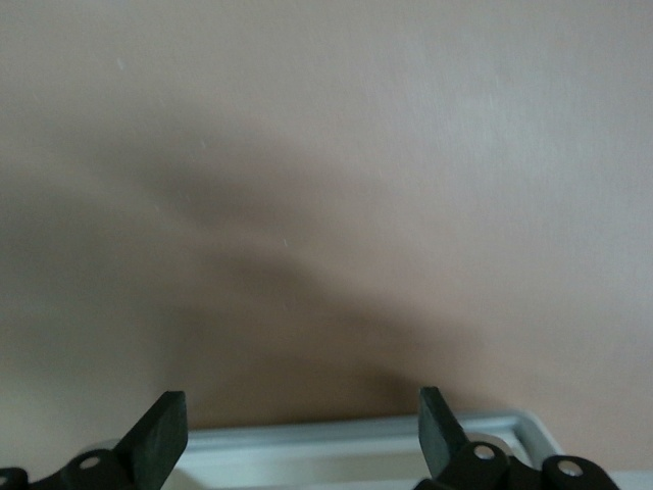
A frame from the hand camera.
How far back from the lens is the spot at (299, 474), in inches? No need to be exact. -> Around 11 in.
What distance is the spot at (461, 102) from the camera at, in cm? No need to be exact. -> Maybe 23 cm.
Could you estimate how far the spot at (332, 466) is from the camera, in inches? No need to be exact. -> Depth: 11 in.
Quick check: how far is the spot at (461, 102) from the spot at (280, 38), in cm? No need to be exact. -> My estimate is 11 cm.
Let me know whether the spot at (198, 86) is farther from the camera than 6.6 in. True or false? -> true
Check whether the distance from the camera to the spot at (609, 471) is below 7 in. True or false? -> false
